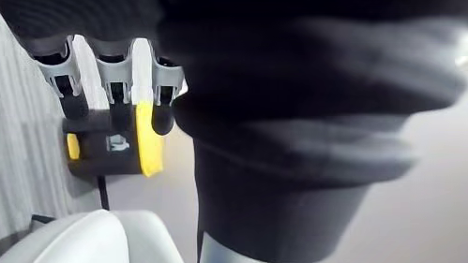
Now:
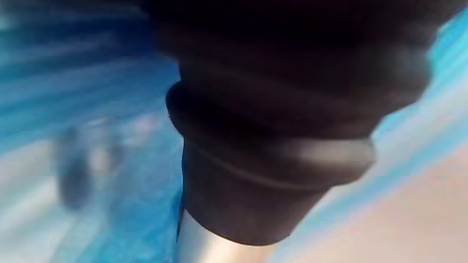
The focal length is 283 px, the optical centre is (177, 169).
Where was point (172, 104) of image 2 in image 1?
on the gripper
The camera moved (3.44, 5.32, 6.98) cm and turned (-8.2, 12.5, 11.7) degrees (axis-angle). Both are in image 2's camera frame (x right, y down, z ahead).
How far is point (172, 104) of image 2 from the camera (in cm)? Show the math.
In image 1: it moves with the camera, so can't triangulate
Estimated depth ≈ 9.6 cm
